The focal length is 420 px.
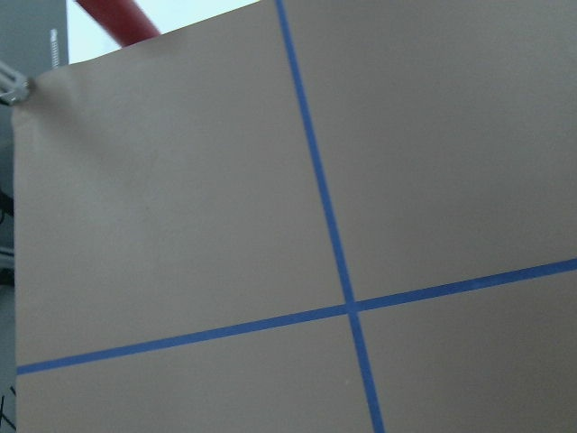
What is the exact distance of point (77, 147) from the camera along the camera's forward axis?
1.769 feet

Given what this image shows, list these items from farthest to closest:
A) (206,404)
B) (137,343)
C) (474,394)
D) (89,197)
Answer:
(89,197) > (137,343) > (206,404) > (474,394)

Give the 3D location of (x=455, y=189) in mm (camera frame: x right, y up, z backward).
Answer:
(167, 29, -420)

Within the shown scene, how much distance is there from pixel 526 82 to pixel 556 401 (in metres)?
0.31

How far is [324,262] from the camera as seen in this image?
432 millimetres

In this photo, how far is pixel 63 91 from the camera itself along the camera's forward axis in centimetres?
56.7

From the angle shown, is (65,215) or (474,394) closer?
(474,394)

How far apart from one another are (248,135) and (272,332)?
0.22 m

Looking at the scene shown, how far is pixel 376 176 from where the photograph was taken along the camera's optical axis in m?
0.44

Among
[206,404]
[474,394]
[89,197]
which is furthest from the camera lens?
[89,197]

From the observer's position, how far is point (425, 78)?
455 mm

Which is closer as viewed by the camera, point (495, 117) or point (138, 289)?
point (495, 117)

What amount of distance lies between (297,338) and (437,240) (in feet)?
0.56

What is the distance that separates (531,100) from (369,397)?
335 mm

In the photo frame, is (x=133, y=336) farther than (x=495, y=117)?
Yes

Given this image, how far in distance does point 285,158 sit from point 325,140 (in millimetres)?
49

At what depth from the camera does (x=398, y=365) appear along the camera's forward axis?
0.39 metres

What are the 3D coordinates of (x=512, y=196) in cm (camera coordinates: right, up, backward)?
(21.7, 2.2, -40.6)

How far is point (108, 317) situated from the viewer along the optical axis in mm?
473

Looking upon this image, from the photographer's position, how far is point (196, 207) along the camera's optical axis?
48.0 cm

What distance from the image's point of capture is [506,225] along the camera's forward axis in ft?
1.31

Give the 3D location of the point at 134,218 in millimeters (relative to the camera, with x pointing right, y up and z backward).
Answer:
(-182, 0, -495)

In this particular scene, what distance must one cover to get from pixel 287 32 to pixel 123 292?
0.36 metres
